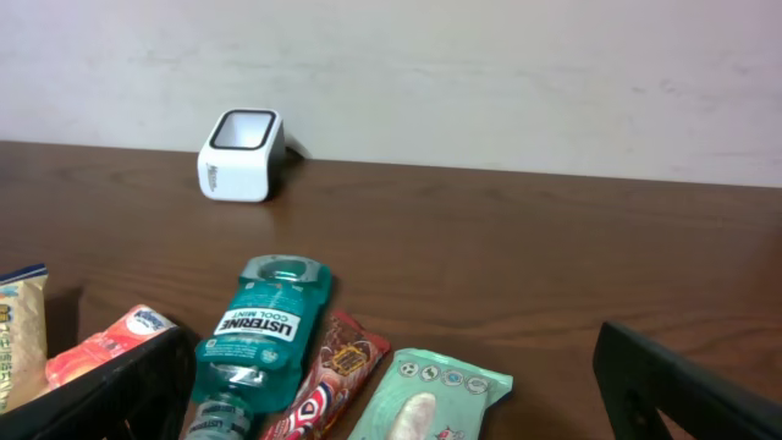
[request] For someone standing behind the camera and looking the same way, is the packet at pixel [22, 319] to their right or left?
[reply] Left
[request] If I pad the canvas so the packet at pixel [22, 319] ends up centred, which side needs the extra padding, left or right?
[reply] Left
